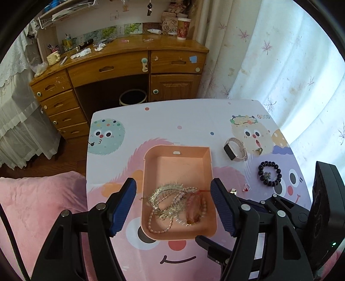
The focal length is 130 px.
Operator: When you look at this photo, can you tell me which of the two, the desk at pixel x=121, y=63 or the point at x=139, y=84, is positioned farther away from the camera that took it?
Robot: The point at x=139, y=84 is more distant.
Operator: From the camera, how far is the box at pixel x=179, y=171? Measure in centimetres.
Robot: 28.4 centimetres or so.
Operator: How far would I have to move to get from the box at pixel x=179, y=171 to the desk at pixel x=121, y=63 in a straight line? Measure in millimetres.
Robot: ~654 millimetres
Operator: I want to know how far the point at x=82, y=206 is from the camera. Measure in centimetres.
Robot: 38.1 centimetres.
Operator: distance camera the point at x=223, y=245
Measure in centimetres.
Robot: The point at x=223, y=245 sits about 20.3 centimetres away.
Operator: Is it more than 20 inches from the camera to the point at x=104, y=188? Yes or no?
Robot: no
